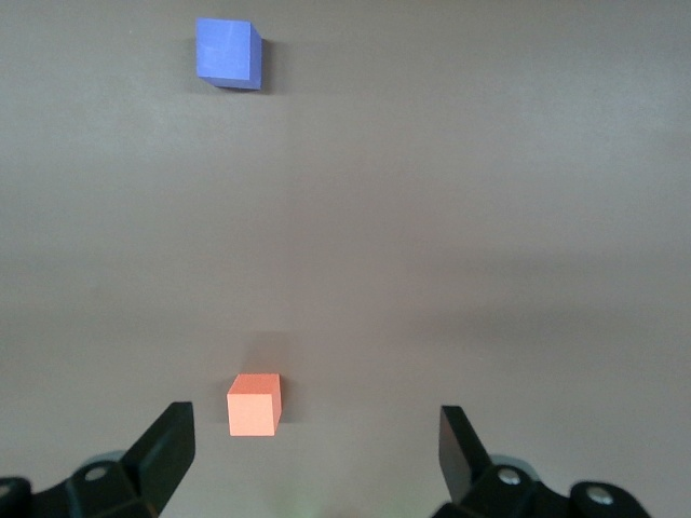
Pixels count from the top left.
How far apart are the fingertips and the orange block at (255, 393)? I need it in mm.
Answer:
427
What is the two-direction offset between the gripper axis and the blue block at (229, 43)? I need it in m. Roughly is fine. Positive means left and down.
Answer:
[+0.12, -0.26]
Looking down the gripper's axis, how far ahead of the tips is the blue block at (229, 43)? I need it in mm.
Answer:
327
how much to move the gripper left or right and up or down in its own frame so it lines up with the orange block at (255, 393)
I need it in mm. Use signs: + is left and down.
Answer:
[+110, +163]
